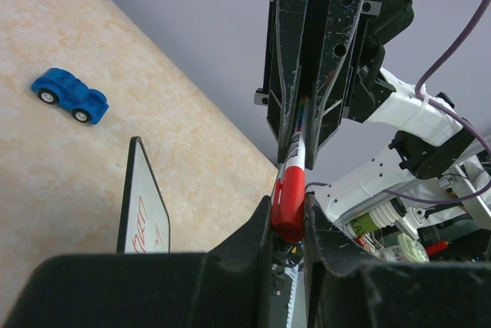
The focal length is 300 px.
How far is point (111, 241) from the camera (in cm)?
41.1
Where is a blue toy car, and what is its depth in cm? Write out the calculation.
Position in the image: (59, 89)
Opposite edges: (62, 108), (79, 80)
Size in the image = √((79 - 62)² + (108 - 80)²) = 33 px
Real size ≈ 4.9 cm
Depth = focal length × real size / size in the image = 300 × 4.9 / 33 = 44.5 cm
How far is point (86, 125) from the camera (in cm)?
47.9
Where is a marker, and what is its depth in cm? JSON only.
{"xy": [287, 190], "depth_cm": 13.8}
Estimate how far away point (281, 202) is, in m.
0.132
